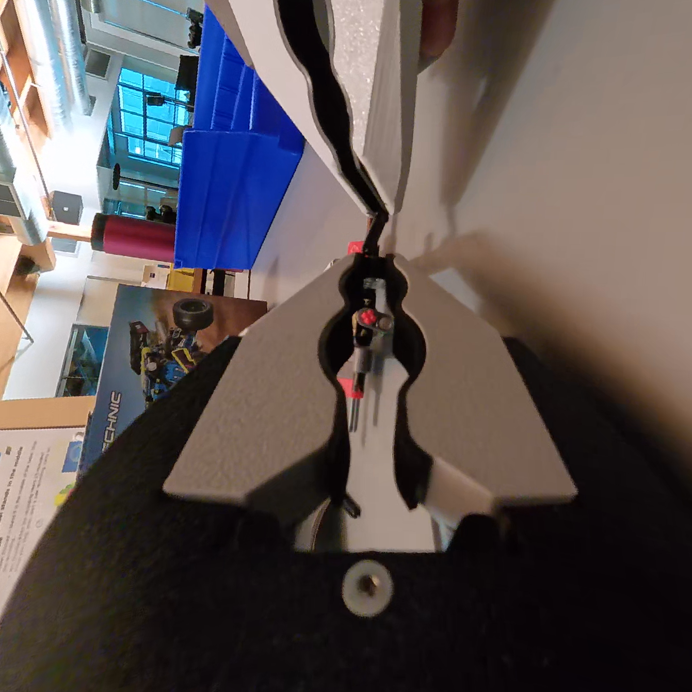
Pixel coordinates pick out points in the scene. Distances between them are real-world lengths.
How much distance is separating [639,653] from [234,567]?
0.153ft

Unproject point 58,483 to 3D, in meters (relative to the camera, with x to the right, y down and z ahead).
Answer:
(-0.295, 0.137, 0.470)

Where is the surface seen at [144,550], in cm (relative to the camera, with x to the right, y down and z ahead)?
(-2.7, 2.7, 6.3)

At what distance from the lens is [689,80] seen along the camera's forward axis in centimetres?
7.5

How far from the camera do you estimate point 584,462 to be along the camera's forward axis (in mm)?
69

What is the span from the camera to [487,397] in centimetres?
8.1

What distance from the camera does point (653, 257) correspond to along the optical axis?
0.266 ft

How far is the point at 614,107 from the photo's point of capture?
9.0cm

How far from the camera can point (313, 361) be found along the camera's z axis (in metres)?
0.091

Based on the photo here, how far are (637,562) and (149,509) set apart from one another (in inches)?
2.73

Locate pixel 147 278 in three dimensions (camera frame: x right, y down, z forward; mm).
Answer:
(-1043, -381, 2252)

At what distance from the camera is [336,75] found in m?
0.118

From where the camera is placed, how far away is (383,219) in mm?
145

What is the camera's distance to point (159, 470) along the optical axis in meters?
0.072
